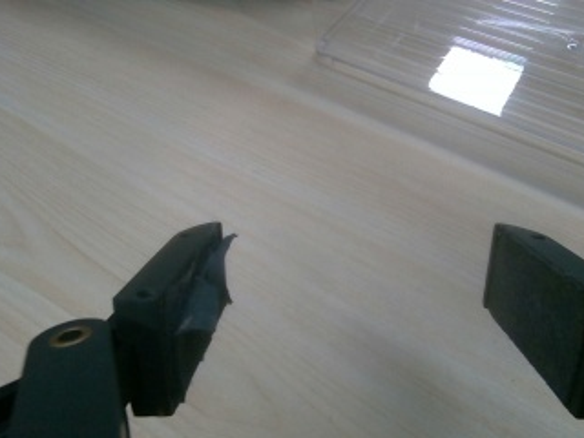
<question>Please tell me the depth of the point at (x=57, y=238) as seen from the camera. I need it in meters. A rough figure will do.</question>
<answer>0.18 meters</answer>
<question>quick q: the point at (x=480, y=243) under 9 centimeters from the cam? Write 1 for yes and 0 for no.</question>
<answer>0</answer>
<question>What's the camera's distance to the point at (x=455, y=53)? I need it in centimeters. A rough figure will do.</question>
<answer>21 centimeters</answer>
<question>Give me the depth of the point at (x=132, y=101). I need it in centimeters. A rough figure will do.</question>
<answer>22 centimeters</answer>
